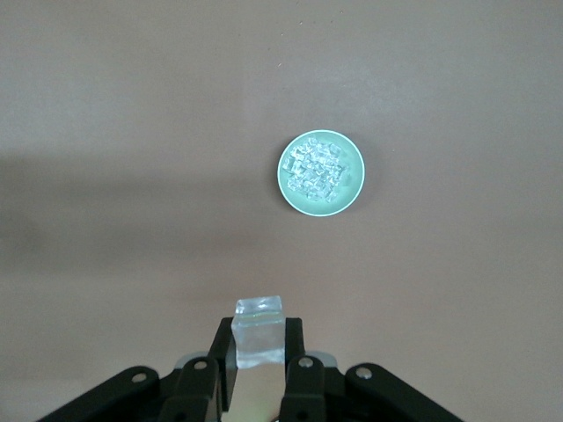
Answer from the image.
Along a one-metre shelf, which could you line up fewer of, end to end: the ice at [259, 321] or the green bowl at [348, 188]? The green bowl.
The left gripper takes the ice and the right gripper takes the green bowl at [348, 188], both held across their width. Which gripper is closed further, left arm or right arm? Left arm.
